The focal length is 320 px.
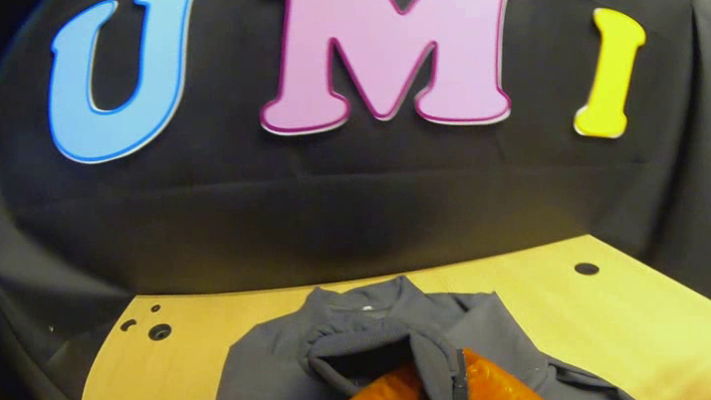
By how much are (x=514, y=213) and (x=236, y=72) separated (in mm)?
528

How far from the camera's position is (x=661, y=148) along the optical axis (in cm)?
48.1

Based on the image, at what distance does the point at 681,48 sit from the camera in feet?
1.182

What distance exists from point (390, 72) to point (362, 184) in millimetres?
186

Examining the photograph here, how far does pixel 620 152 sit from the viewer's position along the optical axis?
0.485 meters

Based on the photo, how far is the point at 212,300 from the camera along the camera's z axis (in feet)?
1.776

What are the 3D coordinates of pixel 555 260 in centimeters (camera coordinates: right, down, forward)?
(38.3, 13.6, 52.1)

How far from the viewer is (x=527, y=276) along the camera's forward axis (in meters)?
0.490

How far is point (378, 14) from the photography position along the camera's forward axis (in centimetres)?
35.6

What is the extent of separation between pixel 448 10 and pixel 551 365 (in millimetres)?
545

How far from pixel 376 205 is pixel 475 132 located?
0.197 m

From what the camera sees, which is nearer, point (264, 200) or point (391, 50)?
point (391, 50)

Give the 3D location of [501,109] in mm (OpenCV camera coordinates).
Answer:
(213, -160, 429)

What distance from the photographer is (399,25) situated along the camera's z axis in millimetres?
365

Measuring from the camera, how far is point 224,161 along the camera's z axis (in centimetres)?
42.7

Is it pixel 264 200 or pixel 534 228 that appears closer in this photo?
pixel 264 200

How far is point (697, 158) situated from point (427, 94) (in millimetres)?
681

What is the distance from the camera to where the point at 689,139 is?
426 millimetres

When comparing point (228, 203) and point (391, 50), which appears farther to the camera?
point (228, 203)

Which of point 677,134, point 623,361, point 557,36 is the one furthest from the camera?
point 677,134

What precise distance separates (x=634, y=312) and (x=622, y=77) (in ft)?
1.646

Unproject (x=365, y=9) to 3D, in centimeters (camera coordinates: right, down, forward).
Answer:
(-0.7, -28.2, 35.2)

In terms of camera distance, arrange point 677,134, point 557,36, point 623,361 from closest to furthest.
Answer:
1. point 623,361
2. point 557,36
3. point 677,134
